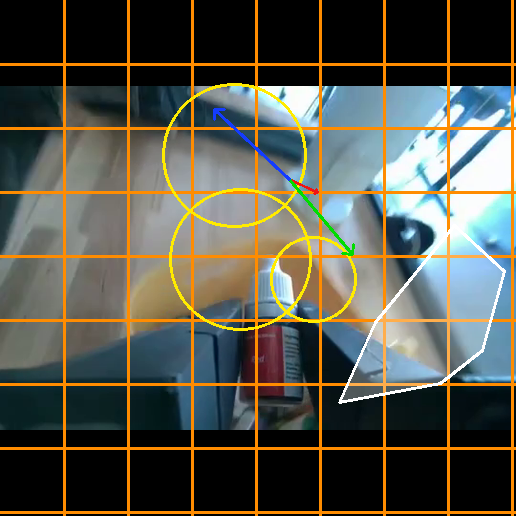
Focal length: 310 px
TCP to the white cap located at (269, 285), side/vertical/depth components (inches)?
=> left 0.1, up 0.5, back 0.1
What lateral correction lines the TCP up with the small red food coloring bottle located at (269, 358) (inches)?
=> left 0.1
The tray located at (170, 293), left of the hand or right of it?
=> left
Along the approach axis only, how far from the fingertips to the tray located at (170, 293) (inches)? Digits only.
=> 3.4
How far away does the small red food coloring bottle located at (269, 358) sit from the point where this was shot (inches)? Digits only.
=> 3.5
